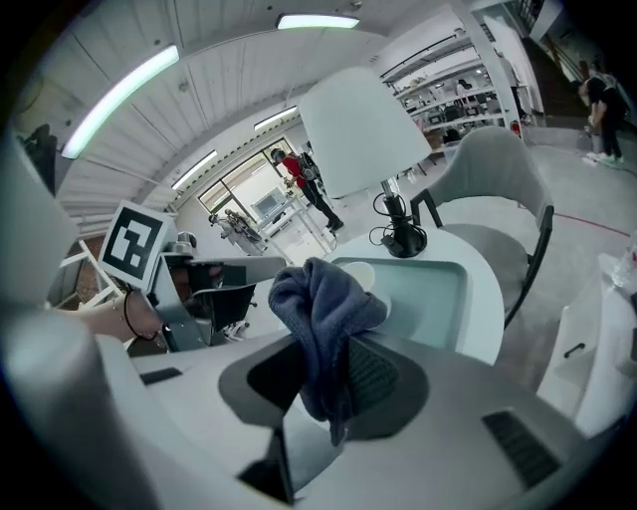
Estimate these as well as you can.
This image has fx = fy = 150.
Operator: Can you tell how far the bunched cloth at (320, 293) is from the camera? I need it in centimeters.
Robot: about 9.8 centimeters
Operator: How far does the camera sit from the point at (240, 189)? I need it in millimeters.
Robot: about 4044 millimeters
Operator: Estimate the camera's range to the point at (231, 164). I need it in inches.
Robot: about 146.5 inches
